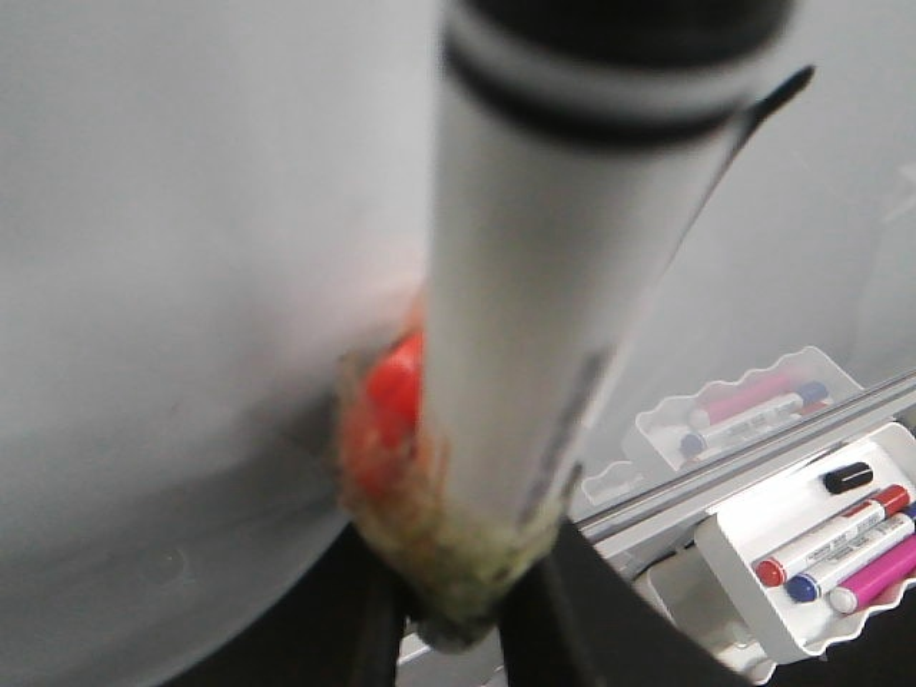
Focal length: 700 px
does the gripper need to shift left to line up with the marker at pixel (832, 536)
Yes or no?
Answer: No.
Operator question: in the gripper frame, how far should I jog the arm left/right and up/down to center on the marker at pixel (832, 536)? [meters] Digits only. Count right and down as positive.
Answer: (0.24, 0.21)
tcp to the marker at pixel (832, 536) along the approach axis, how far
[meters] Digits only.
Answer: 0.27
